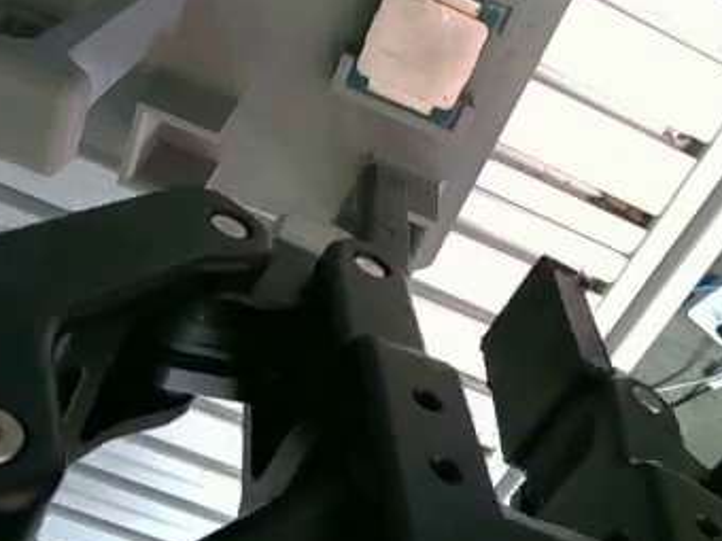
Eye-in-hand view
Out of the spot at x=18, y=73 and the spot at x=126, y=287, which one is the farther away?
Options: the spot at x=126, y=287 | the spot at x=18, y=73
the spot at x=18, y=73
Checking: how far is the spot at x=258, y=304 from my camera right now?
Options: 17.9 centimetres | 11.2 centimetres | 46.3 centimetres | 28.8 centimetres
11.2 centimetres
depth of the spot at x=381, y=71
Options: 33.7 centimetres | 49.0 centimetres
33.7 centimetres
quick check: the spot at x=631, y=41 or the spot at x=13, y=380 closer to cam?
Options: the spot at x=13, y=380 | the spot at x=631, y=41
the spot at x=13, y=380
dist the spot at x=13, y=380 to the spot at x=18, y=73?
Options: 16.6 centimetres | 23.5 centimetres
16.6 centimetres
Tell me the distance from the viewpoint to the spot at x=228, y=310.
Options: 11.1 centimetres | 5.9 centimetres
11.1 centimetres
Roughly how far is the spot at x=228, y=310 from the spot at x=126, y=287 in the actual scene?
1.9 centimetres
